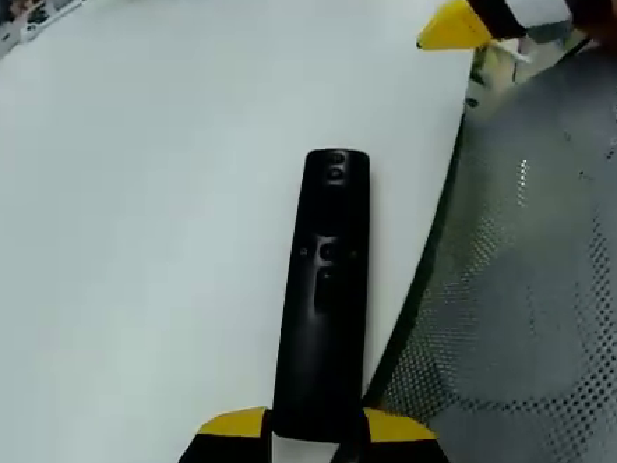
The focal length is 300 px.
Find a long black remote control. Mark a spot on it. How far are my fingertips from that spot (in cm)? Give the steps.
Where the fingertips would meet: pixel (312, 376), depth ≈ 12.4 cm
Long black remote control: pixel (317, 402), depth ≈ 10.7 cm
Forward = object depth - fingertip depth = 10.7 - 12.4 = -1.7 cm
Right of the fingertips ≈ 0.2 cm
Down from the fingertips ≈ 0.4 cm
Total distance = sqrt(forward^2 + right^2 + down^2) = sqrt((-1.7)^2 + 0.2^2 + 0.4^2) = 1.8 cm
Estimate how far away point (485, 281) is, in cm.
14.7
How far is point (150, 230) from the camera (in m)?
0.154
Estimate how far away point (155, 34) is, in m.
0.233
